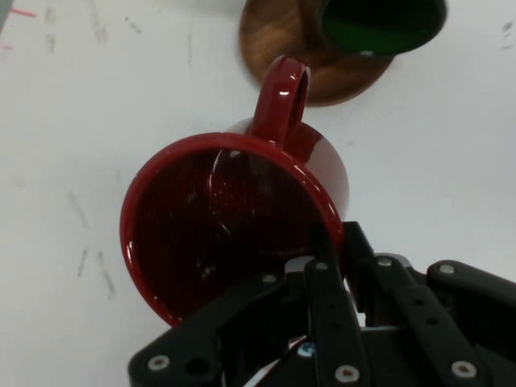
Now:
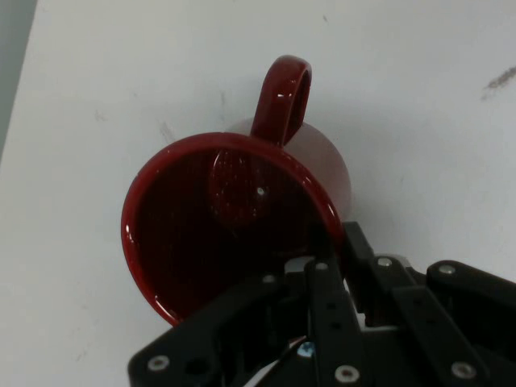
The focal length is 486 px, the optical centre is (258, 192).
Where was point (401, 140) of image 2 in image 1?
hidden
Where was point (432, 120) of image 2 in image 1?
hidden
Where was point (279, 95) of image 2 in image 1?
moved
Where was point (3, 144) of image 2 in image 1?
out of view
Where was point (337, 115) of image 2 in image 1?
hidden
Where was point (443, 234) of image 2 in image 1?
hidden
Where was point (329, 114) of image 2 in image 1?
hidden
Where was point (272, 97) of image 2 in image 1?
moved
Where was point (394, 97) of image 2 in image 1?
hidden
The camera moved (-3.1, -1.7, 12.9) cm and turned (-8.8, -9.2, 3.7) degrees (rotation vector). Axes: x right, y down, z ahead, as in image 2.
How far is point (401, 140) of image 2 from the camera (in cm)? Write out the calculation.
Same point in image 1: hidden, so can't triangulate
Estimated depth ≈ 28.7 cm
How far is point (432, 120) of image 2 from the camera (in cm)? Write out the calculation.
Same point in image 1: hidden, so can't triangulate
Estimated depth ≈ 28.1 cm
